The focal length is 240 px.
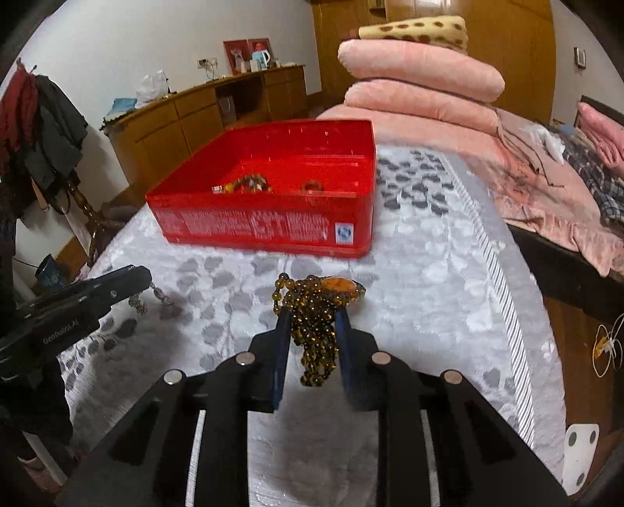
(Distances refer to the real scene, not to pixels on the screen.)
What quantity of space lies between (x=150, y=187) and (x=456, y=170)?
65.25 inches

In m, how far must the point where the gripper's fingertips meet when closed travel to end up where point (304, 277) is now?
0.078

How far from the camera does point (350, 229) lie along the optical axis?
191 mm

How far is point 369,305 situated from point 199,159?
0.306m

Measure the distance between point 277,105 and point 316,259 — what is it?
2.410m

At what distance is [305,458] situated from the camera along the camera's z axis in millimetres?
105

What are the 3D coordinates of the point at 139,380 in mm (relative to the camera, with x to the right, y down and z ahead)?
(-144, 104, 140)

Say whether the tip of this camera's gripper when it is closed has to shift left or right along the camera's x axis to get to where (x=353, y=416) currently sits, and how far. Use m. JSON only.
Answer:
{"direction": "right", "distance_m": 0.024}

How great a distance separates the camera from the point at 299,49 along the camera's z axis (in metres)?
2.522

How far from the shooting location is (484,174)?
563 mm

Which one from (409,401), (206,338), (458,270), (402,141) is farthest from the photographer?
(402,141)

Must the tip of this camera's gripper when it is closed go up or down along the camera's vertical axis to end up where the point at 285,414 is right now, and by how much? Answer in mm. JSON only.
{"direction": "down", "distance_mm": 64}

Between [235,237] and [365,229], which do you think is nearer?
[365,229]

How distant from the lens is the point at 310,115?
2434 mm

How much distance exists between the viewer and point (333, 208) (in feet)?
0.590

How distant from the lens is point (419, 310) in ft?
0.558

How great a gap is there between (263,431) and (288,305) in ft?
0.281

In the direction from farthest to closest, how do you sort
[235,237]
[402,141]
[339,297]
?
[402,141]
[235,237]
[339,297]

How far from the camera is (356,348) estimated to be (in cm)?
8.5

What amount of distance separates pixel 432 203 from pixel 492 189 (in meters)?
0.536

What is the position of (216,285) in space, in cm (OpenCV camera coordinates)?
(-8.9, 2.8, 20.8)

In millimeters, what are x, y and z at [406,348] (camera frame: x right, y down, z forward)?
(65, 65, 151)

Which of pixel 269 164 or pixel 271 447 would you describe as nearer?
pixel 271 447

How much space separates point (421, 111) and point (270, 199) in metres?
0.838

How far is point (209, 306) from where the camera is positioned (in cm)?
19.2

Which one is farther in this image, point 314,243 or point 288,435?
point 314,243

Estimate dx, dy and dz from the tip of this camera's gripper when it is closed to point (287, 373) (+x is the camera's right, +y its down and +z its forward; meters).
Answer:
(-0.019, 0.043, 0.019)
